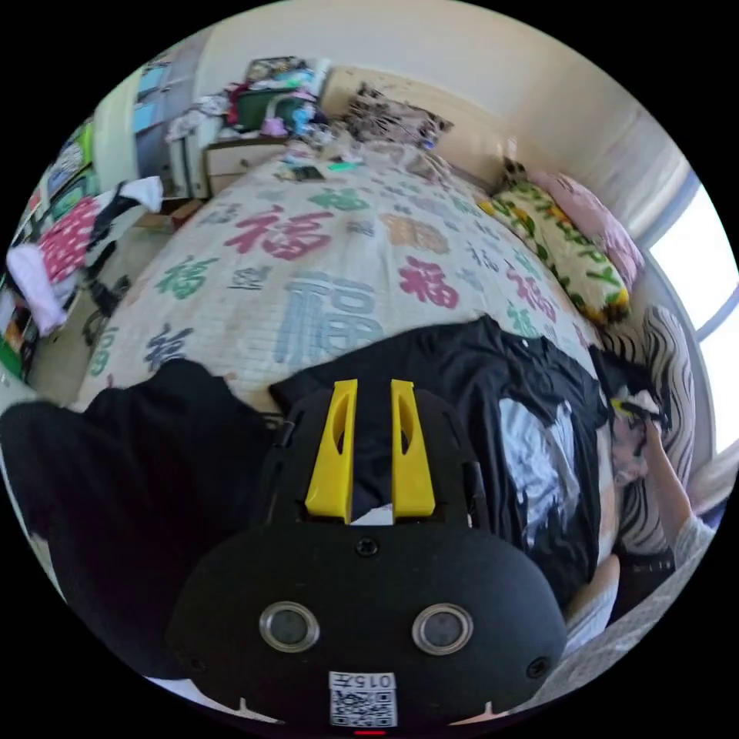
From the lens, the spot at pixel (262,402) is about 0.237 m away.
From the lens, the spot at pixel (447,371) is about 0.318 m away.
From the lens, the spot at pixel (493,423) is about 0.299 m away.
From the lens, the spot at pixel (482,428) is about 0.286 m away.
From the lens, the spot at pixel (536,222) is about 0.777 m away.
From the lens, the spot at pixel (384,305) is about 0.348 m away.
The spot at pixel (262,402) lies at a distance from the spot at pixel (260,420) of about 0.033 m.
